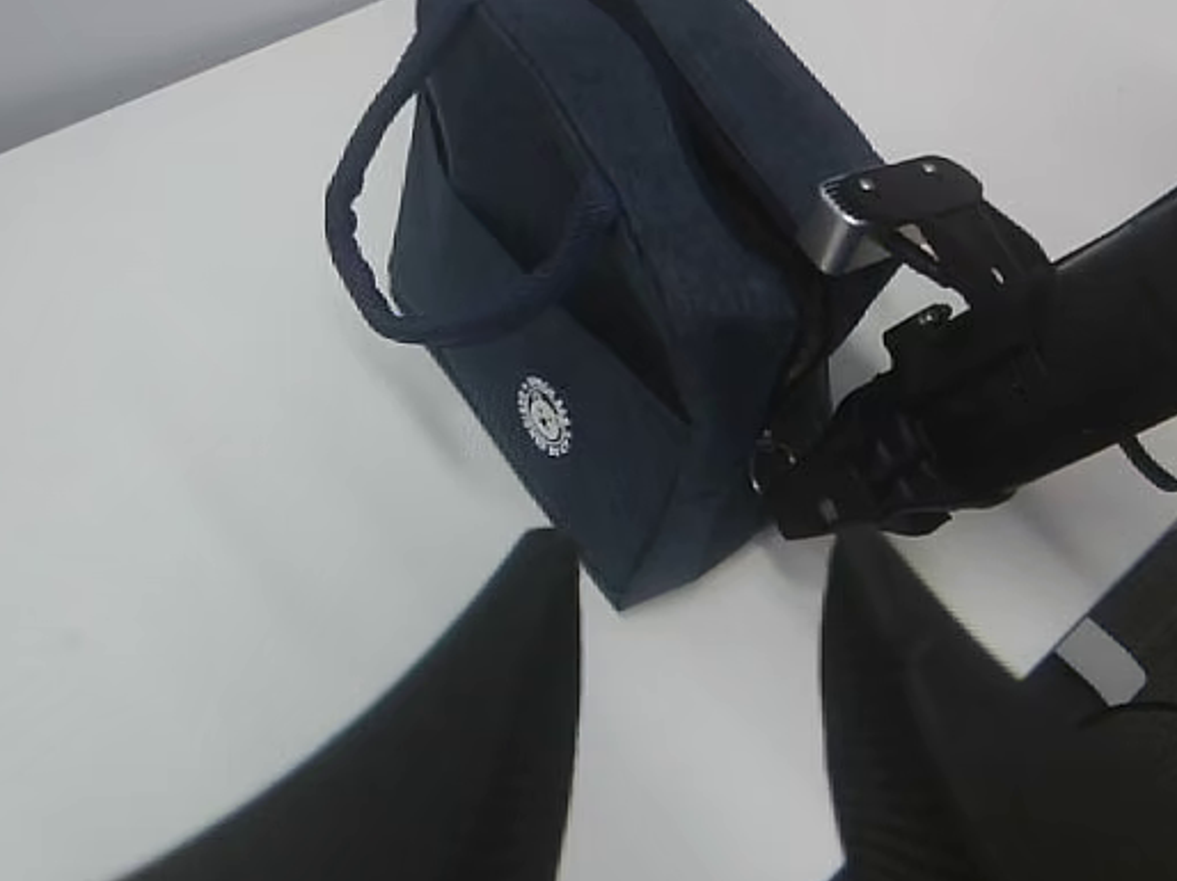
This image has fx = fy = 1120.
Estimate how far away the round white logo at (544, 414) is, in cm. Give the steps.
True size: about 3.5 cm
Edges: (532, 377), (559, 457)
Apparent size = sqrt((559 - 532)^2 + (457 - 377)^2) = 84 px
Depth = focal length * true size / apparent size = 1120 * 3.5 / 84 = 46.7 cm
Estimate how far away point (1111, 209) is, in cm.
64.1
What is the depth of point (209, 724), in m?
0.438
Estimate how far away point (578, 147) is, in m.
0.362
